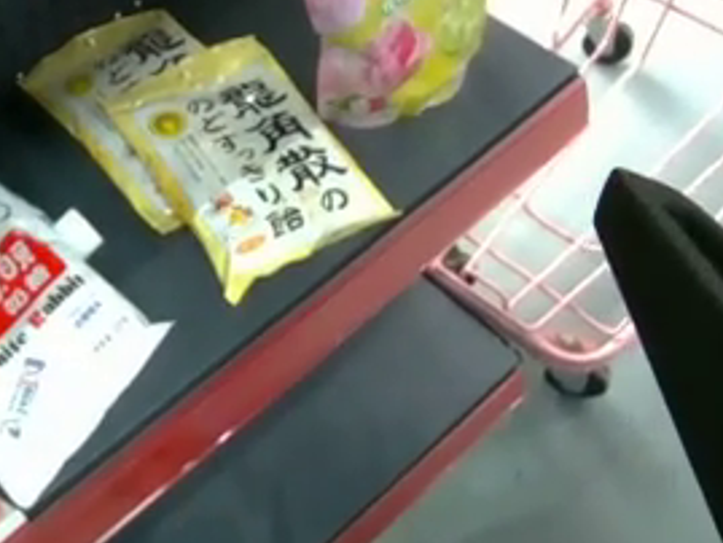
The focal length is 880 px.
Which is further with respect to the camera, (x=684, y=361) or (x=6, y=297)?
(x=6, y=297)

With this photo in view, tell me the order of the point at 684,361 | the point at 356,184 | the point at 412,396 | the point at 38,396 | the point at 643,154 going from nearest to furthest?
1. the point at 684,361
2. the point at 38,396
3. the point at 356,184
4. the point at 412,396
5. the point at 643,154

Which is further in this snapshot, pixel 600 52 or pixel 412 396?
pixel 600 52

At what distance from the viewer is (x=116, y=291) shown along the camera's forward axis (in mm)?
538

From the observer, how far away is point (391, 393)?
3.218 ft

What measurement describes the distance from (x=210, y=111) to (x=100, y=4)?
0.467ft

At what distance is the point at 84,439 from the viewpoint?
1.640 ft

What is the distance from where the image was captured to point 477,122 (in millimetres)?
672

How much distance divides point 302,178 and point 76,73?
196mm

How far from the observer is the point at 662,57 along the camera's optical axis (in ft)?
4.62

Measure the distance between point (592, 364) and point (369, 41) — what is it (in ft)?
1.88

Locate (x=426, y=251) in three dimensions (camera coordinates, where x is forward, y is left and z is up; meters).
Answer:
(0.647, -0.042, 0.014)

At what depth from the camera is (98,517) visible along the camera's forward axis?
508mm

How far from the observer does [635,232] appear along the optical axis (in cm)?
12.8

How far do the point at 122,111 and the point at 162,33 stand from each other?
0.09m

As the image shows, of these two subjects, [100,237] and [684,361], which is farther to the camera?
[100,237]

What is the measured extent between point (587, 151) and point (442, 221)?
2.395ft

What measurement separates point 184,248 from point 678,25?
1099mm

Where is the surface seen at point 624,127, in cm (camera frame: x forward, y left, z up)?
(134.7, -36.5, 20.6)

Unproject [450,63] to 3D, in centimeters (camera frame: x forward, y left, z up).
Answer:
(65.4, -6.0, 14.9)

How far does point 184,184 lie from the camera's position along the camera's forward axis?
57.8cm

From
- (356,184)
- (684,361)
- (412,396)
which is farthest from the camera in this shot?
(412,396)

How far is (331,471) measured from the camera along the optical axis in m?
0.93
